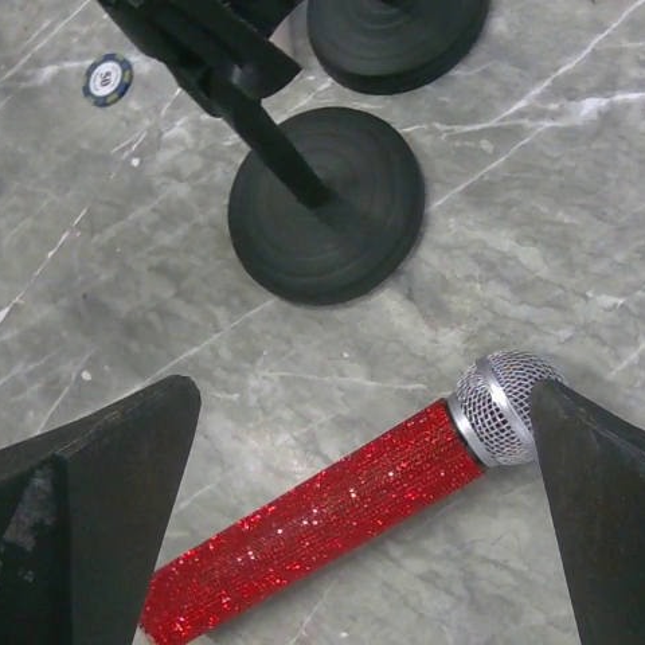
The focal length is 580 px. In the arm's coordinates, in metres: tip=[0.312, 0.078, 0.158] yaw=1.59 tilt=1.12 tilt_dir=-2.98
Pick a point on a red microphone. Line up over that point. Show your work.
Red microphone: at (468, 436)
Going straight down, the gripper lands at: (442, 419)
Gap right in the image ≈ 0.011 m
Gap up in the image ≈ -0.007 m
Image right, in the arm's axes = (cos(yaw), sin(yaw)) = (cos(1.59), sin(1.59)) = (-0.019, 1.000)
Image up, in the arm's axes = (-sin(yaw), cos(yaw)) = (-1.000, -0.019)
Move = gap right × image right + gap up × image up = 0.011 × (-0.019, 1.000) + (-0.007) × (-1.000, -0.019) = (0.007, 0.011) m
New position = tip + move = (0.312, 0.078) + (0.007, 0.011) = (0.319, 0.089) m
Length of the move = √(0.007² + 0.011²) = 0.013 m
Lined up before moving (within 0.02 m)? 0.013 < 0.02, so yes
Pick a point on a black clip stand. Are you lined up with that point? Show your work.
Black clip stand: at (389, 43)
Going straight down, the gripper lands at: (442, 419)
Gap right in the image ≈ -0.030 m
Gap up in the image ≈ 0.212 m
Image right, in the arm's axes = (cos(yaw), sin(yaw)) = (cos(1.59), sin(1.59)) = (-0.019, 1.000)
Image up, in the arm's axes = (-sin(yaw), cos(yaw)) = (-1.000, -0.019)
Move = gap right × image right + gap up × image up = -0.030 × (-0.019, 1.000) + 0.212 × (-1.000, -0.019) = (-0.211, -0.034) m
New position = tip + move = (0.312, 0.078) + (-0.211, -0.034) = (0.101, 0.044) m
Length of the move = √((-0.211)² + (-0.034)²) = 0.214 m
Lined up (within 0.02 m)? 0.214 ≥ 0.02, so no
